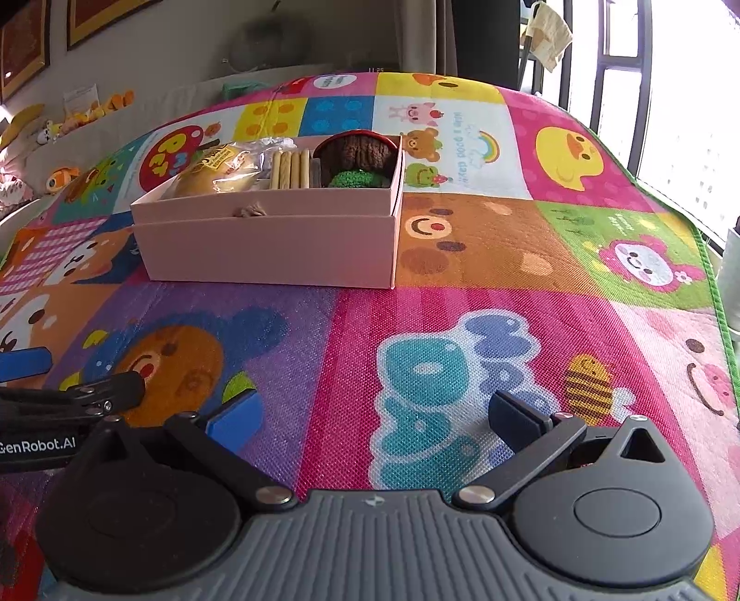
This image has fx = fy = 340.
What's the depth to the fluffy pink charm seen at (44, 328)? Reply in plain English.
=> I don't see a fluffy pink charm.
Locate the box with one point.
=> (272, 248)
Can the camera see the sticks right now?
=> yes
Give a pixel on a bun, and its distance along the optical axis in cm.
=> (214, 178), 21.6 centimetres
